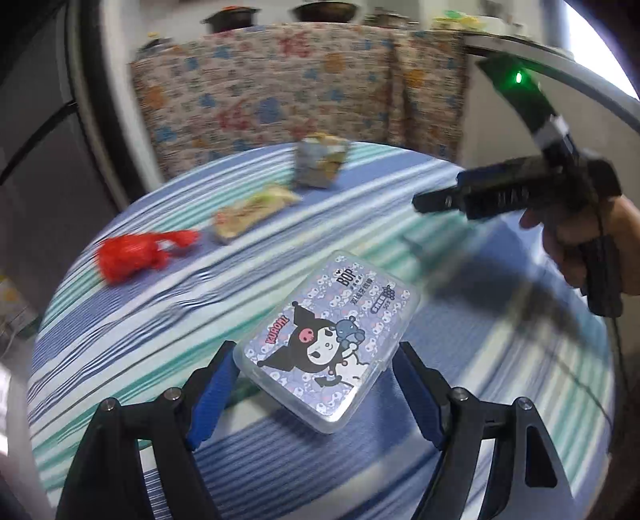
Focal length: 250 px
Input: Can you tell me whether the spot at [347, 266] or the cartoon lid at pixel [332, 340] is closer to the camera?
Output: It looks like the cartoon lid at pixel [332, 340] is nearer.
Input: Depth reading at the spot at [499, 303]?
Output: Approximately 14 centimeters.
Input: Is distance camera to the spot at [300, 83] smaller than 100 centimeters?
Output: yep
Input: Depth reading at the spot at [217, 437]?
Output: Roughly 10 centimeters.
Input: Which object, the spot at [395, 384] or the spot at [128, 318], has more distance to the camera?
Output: Looks like the spot at [128, 318].
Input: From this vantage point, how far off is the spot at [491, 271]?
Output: It's about 17 centimeters away.
